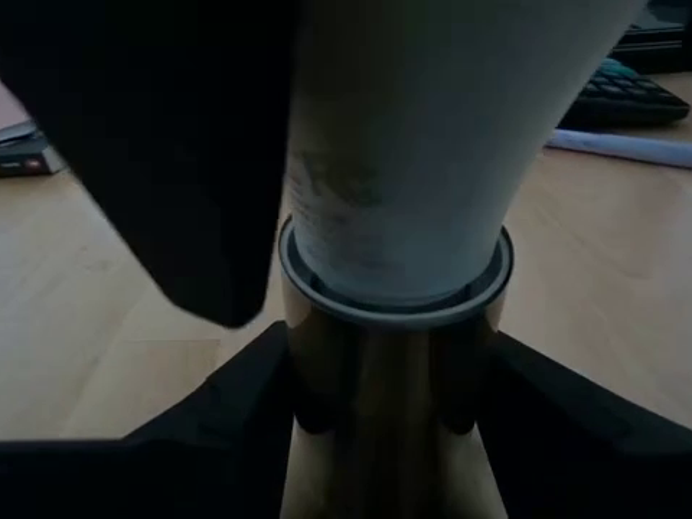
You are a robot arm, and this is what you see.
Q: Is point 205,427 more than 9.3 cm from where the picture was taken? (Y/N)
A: N.
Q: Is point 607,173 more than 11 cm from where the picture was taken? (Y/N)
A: Y.
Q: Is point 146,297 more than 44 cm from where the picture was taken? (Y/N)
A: N.
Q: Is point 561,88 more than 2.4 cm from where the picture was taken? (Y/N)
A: Y.
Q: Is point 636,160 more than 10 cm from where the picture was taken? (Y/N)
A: Y.
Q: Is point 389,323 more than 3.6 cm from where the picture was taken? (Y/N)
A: Y.
